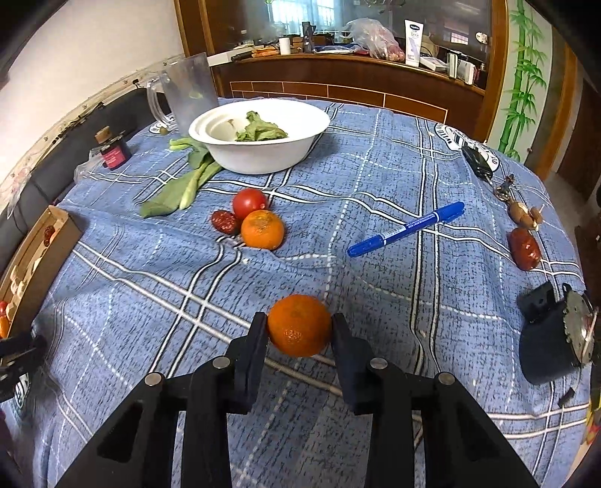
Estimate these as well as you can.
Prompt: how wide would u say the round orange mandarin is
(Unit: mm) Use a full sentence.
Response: The real-world width of the round orange mandarin is close to 31 mm.

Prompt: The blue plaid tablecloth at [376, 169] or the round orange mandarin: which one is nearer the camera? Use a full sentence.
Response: The blue plaid tablecloth and the round orange mandarin differ in depth, and the closer of them is the round orange mandarin.

